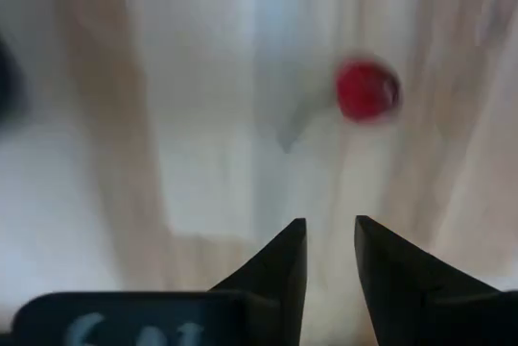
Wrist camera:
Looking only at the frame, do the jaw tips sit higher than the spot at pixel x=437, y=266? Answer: yes
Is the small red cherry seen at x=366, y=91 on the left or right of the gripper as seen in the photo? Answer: right
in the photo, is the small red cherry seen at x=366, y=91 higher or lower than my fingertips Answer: higher
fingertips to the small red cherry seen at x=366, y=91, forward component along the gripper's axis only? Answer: about 2.8 centimeters
